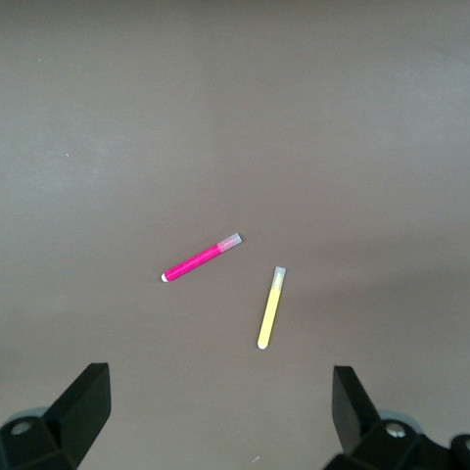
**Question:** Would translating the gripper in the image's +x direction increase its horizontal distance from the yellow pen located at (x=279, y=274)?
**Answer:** No.

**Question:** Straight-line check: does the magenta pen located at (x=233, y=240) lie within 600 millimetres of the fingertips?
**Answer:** Yes.

